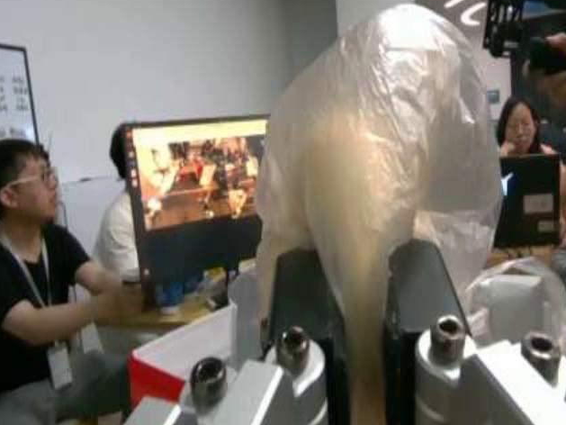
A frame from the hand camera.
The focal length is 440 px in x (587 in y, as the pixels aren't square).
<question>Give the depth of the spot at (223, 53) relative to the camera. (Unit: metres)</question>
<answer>4.71</answer>
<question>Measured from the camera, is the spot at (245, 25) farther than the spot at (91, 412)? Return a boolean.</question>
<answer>true</answer>
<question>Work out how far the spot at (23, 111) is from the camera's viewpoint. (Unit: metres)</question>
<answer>2.57</answer>
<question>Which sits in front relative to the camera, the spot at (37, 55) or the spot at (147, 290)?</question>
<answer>spot at (147, 290)</answer>
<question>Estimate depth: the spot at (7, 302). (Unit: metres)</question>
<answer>1.54</answer>
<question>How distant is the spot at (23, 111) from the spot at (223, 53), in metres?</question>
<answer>2.45</answer>
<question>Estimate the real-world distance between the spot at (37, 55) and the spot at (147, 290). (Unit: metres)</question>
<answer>1.91</answer>
